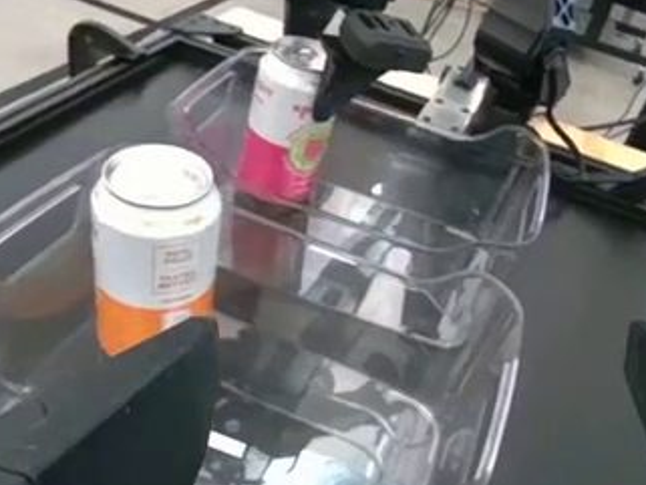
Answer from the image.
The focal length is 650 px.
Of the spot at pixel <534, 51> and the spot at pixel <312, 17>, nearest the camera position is the spot at pixel <312, 17>.
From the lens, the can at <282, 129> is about 495mm away.
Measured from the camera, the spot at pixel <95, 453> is 71mm away.
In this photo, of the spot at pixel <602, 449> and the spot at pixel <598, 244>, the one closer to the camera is the spot at pixel <602, 449>.
